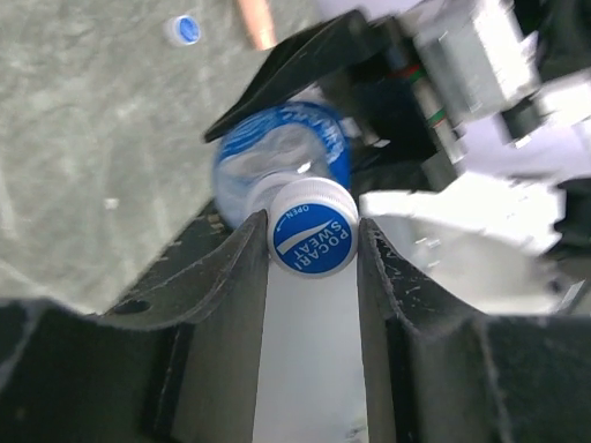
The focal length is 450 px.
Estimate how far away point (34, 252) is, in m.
0.343
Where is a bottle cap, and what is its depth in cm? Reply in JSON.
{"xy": [314, 215], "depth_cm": 13.5}
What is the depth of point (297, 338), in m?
0.623
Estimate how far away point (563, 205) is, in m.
0.445
